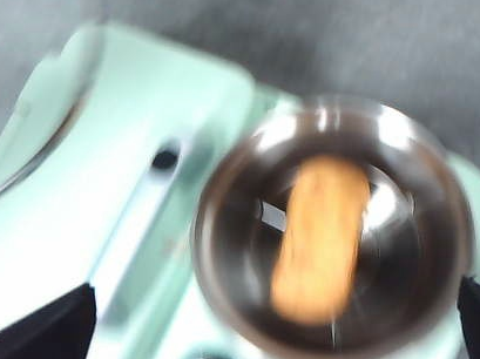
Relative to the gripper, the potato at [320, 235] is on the right.
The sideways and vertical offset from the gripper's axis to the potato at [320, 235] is 2.4 centimetres to the right and 6.7 centimetres down.
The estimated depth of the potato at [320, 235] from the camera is 29.3 centimetres.
